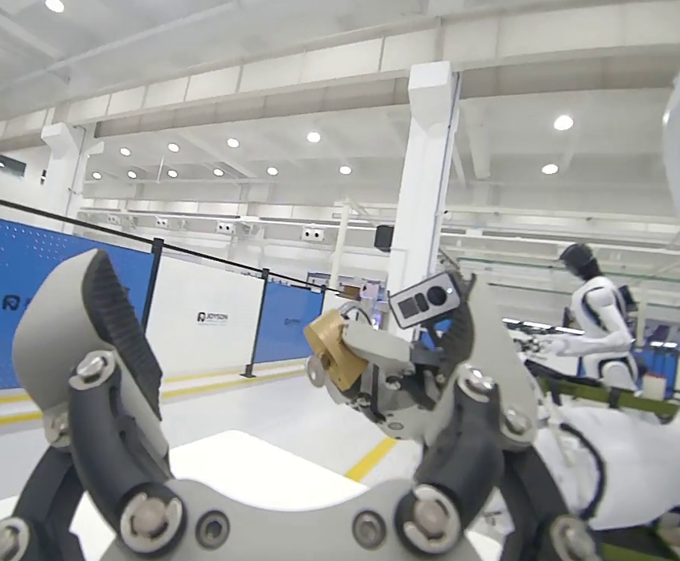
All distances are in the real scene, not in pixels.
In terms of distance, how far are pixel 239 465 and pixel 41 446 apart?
152.6cm

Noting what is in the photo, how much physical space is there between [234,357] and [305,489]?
3.078 metres

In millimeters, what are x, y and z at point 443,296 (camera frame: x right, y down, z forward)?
(89, 14, 329)

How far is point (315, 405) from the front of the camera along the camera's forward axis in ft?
10.671

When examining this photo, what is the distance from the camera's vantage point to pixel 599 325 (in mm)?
2276

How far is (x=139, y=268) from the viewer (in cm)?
245.9

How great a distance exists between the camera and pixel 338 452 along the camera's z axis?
236.6 centimetres

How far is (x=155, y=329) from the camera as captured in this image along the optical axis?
2664 millimetres

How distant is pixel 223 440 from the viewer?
2.607 ft

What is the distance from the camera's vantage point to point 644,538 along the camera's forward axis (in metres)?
1.676

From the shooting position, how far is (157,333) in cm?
268.2

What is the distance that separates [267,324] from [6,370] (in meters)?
2.414

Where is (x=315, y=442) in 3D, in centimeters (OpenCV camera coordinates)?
(-16.1, 107.1, 244.7)

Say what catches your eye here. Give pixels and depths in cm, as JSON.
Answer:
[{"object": "padlock", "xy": [333, 346], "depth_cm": 23.7}]
